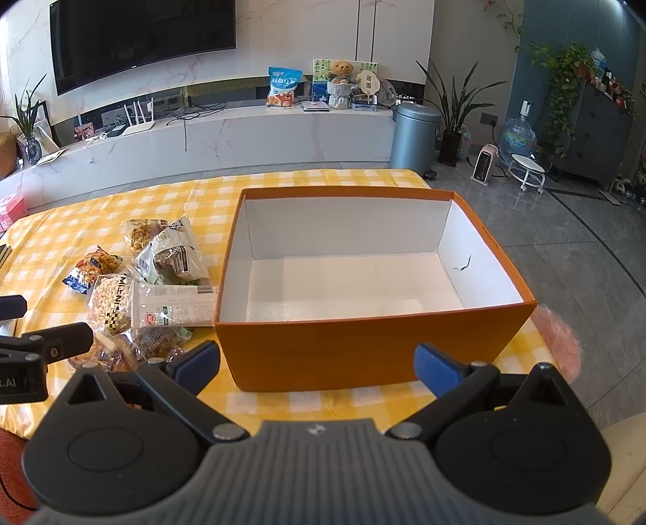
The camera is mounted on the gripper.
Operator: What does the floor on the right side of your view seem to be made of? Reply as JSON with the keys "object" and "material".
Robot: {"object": "floor", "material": "grey tile"}
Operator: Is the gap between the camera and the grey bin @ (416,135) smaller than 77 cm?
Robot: no
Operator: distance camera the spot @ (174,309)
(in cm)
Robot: about 31.0 cm
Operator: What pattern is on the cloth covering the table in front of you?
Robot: Yellow and white checks
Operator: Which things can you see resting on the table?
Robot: I can see an open orange box with a white interior and a group of packaged foods on the table.
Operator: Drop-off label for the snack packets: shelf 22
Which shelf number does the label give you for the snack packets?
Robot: Shelf 22
